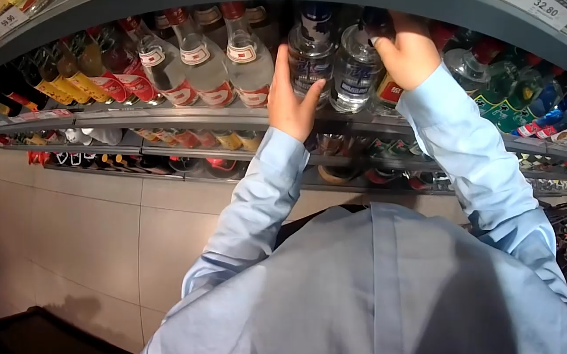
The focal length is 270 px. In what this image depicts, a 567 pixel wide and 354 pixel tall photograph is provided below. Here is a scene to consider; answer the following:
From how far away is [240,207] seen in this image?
36.0 cm

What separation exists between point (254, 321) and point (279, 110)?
259 millimetres

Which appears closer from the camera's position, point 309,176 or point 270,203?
point 270,203

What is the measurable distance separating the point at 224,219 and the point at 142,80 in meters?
0.29

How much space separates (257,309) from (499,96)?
46.7 centimetres

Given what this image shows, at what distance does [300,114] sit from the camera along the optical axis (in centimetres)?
35.3

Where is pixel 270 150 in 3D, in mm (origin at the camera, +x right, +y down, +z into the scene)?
(-16, -34, 357)

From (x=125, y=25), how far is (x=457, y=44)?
1.617ft

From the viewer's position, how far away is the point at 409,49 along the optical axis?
0.744 ft

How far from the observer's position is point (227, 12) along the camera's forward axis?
0.876 feet

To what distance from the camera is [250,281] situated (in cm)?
21.6

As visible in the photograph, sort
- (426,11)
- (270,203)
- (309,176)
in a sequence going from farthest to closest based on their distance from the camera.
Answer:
(309,176) > (270,203) > (426,11)

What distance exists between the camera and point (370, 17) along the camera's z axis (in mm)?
262

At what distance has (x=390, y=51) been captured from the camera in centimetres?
24.6

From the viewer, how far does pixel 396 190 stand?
1114 mm

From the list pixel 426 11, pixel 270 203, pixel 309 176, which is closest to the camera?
pixel 426 11

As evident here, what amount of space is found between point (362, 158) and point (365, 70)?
0.50 meters

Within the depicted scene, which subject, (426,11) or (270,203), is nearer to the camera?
(426,11)

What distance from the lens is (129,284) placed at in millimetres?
1308

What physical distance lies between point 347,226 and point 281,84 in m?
0.21

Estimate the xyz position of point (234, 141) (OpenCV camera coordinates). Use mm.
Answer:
(-140, -102, 764)

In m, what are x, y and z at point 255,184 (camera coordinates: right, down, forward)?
(-0.037, 0.011, 0.357)
